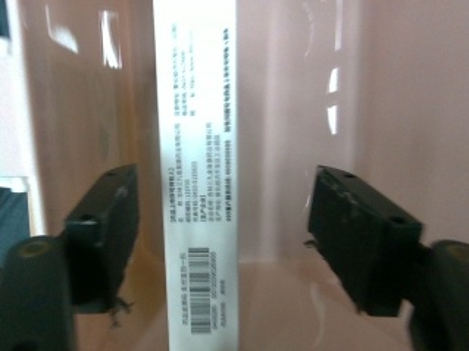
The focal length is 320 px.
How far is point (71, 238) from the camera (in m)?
0.072
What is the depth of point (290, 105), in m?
0.201
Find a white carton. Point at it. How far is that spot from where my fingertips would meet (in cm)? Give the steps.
Where the fingertips would meet: at (218, 199), depth ≈ 11.2 cm
White carton: at (196, 146), depth ≈ 11.4 cm
Forward = object depth - fingertip depth = 11.4 - 11.2 = 0.2 cm
Right of the fingertips ≈ -0.8 cm
Down from the fingertips ≈ -1.9 cm
Distance = √(forward² + right² + down²) = √(0.2² + (-0.8)² + (-1.9)²) = 2.1 cm
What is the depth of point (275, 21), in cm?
19.1
